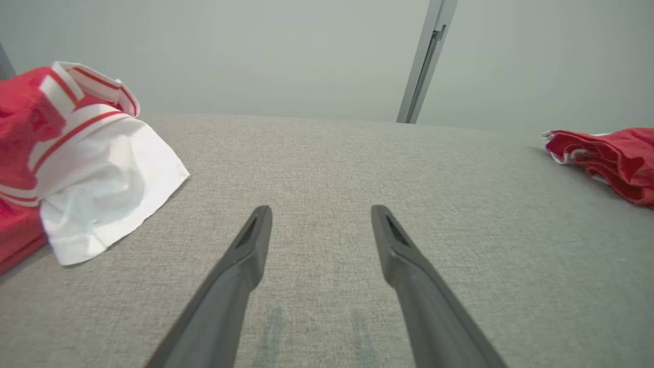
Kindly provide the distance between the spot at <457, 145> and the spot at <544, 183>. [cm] ~11 centimetres
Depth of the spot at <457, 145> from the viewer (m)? ~0.35 metres
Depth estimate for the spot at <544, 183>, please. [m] ~0.29 metres
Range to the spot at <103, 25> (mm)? ~513 millimetres
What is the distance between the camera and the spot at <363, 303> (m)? ~0.15 metres
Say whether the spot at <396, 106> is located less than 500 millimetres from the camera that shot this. no
